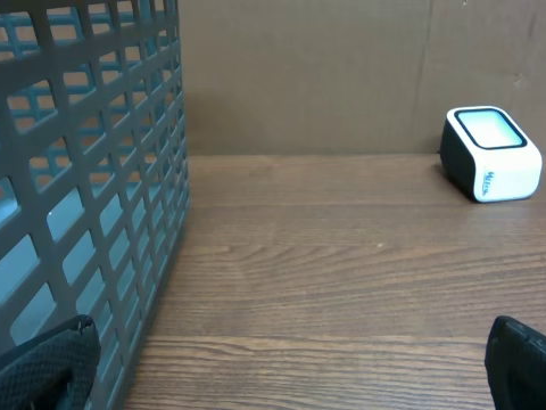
<question>Is the scanner positioned to the left or right of the gripper in this frame?</question>
<answer>Right, as far as I can tell.</answer>
<question>if the hand moves 20 cm straight ahead, does it still fall short of the scanner</question>
<answer>Yep.</answer>
